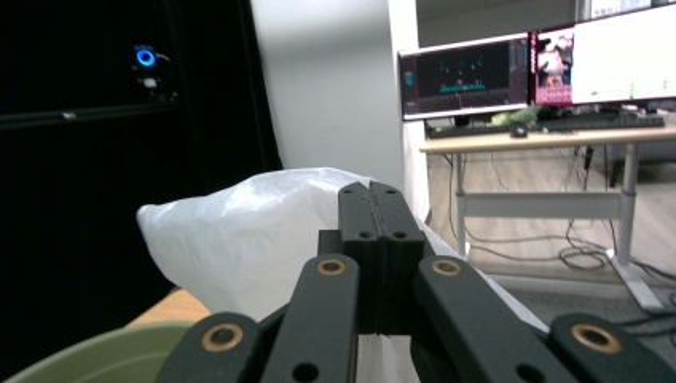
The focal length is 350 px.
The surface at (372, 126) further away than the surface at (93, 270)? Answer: Yep.
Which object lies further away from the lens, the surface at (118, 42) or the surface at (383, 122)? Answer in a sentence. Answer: Between the surface at (118, 42) and the surface at (383, 122), the greater distance from the camera belongs to the surface at (383, 122).
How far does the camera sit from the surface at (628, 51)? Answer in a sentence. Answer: Relative to the camera, the surface at (628, 51) sits at a depth of 4.5 feet.
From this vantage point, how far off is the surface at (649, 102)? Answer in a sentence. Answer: Along the camera's viewing axis, the surface at (649, 102) is 4.6 feet out.
